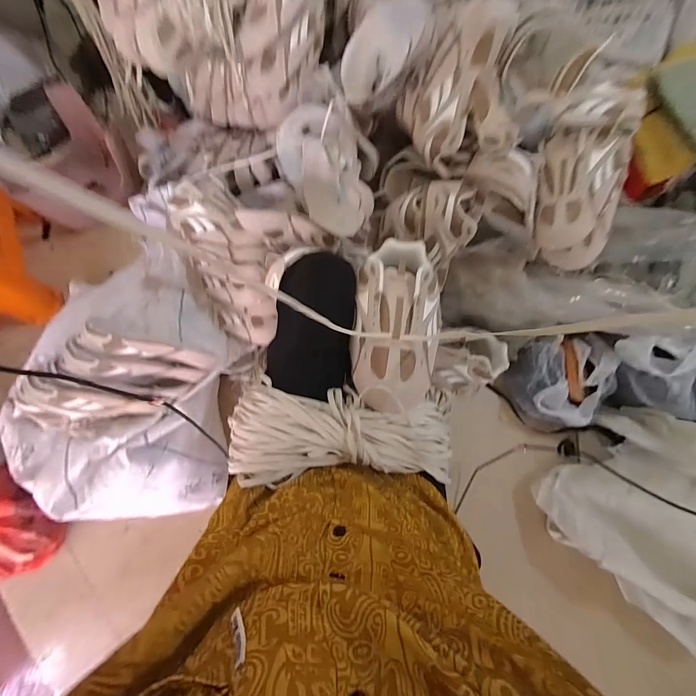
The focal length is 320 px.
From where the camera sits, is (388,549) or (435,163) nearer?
(388,549)

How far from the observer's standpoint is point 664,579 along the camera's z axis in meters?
0.62

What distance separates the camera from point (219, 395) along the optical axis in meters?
0.77

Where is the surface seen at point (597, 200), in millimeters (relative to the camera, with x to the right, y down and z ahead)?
(469, -278, 599)

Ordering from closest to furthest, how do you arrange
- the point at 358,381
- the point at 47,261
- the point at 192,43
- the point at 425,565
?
the point at 425,565 < the point at 358,381 < the point at 192,43 < the point at 47,261

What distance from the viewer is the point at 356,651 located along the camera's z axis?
195 millimetres

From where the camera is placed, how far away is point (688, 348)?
65.6 cm

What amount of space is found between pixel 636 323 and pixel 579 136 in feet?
1.34

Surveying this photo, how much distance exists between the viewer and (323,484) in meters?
0.40

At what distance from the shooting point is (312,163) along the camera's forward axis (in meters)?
0.67

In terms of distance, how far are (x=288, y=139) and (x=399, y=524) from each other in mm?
813

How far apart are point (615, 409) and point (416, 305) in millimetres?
699

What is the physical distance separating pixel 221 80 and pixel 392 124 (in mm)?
425

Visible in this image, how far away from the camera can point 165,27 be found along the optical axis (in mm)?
550

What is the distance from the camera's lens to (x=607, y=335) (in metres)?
0.73

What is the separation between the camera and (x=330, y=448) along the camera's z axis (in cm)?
39.0

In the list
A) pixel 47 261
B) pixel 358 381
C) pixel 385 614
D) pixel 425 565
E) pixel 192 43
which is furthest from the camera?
pixel 47 261

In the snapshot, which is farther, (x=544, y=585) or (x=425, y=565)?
(x=544, y=585)

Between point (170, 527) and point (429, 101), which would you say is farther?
point (170, 527)

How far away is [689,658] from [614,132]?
106.8 cm

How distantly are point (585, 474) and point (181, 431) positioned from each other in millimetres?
875

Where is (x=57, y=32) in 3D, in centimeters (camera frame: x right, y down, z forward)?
(-81.0, -88.1, 88.9)

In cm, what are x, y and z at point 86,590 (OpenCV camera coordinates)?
(-57.4, 53.2, 69.9)
